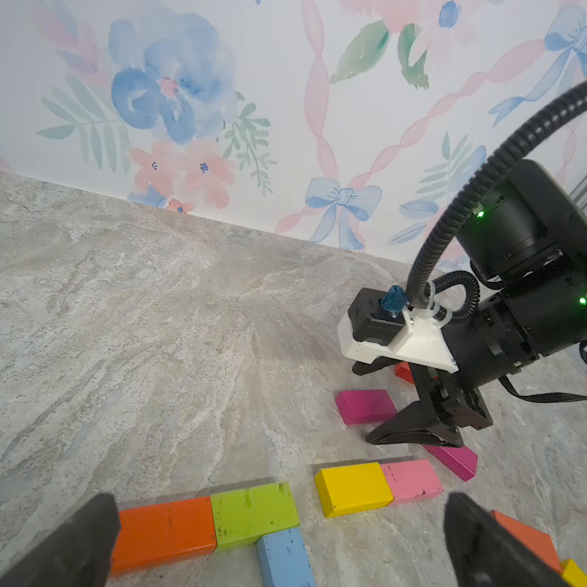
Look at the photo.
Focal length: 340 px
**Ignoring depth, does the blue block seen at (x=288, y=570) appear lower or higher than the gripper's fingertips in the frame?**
The blue block seen at (x=288, y=570) is lower in the frame.

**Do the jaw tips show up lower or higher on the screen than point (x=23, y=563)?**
The jaw tips are higher in the picture.

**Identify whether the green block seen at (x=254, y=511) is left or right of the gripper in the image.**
For the green block seen at (x=254, y=511), it's left.

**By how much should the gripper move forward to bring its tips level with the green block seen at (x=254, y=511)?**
8.5 centimeters more.

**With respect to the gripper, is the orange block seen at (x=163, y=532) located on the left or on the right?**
Left, judging by the image.

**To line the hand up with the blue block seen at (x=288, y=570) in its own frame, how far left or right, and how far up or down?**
It's 0.3 centimeters to the right and 14.2 centimeters down in the gripper's frame.

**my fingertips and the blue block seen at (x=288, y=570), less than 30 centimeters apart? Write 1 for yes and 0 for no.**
1

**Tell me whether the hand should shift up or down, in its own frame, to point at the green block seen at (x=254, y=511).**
Go down.

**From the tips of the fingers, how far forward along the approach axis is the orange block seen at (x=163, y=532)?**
6.3 centimeters.

